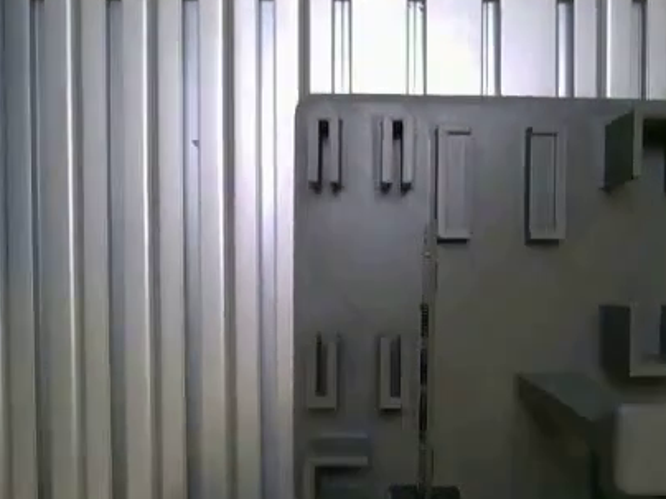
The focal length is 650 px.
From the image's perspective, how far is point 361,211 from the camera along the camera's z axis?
339 millimetres

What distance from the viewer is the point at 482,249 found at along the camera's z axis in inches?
13.17

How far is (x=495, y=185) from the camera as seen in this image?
33.6 cm

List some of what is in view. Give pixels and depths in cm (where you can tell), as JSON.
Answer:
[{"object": "ram", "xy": [426, 348]}, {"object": "fixture plate", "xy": [506, 315], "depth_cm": 33.2}]

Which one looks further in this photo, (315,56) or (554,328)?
(315,56)

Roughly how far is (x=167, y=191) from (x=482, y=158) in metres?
0.166

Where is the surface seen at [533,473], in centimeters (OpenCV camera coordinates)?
(10.6, 11.8, 32.7)

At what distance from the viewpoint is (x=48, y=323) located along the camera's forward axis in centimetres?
34.8

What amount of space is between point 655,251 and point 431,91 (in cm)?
14.5

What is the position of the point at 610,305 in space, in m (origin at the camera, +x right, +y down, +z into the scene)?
(0.145, 0.029, 0.329)

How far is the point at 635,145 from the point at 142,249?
24.9cm

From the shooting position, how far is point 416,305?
0.334 m

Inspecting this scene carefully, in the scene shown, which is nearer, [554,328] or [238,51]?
[554,328]

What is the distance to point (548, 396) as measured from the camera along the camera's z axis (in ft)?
0.915

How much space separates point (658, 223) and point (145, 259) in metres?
0.270

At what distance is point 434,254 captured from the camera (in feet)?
1.087

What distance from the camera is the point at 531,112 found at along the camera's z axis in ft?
1.111
